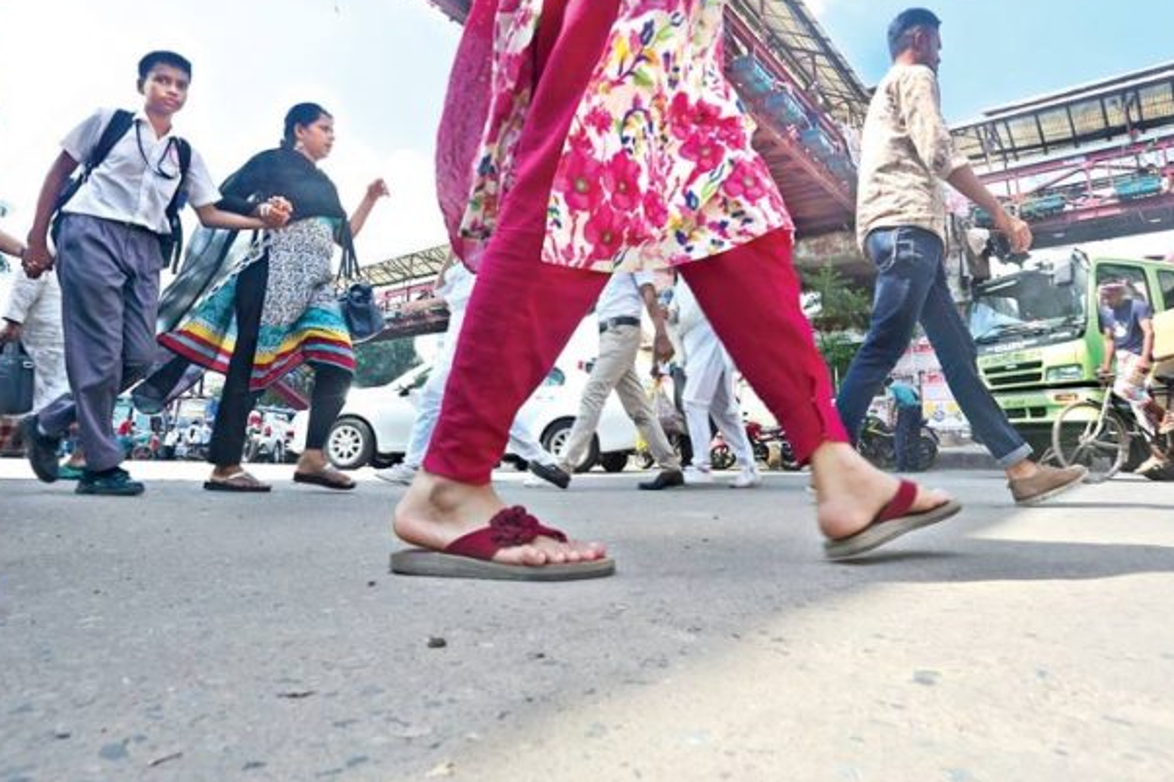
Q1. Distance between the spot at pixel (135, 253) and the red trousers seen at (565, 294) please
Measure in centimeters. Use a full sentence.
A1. Measured in 3D, the distance from the spot at pixel (135, 253) to the red trousers seen at (565, 294) is 211.3 centimeters.

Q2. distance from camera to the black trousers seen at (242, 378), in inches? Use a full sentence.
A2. The depth of the black trousers seen at (242, 378) is 131.3 inches.

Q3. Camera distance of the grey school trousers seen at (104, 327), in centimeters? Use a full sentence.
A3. Relative to the camera, the grey school trousers seen at (104, 327) sits at a depth of 306.8 centimeters.

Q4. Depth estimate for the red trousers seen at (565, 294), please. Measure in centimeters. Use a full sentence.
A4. The depth of the red trousers seen at (565, 294) is 164.7 centimeters.

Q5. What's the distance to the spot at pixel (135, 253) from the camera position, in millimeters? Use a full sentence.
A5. From the lens, the spot at pixel (135, 253) is about 3219 millimeters away.

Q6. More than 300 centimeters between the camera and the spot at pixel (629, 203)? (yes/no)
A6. No.

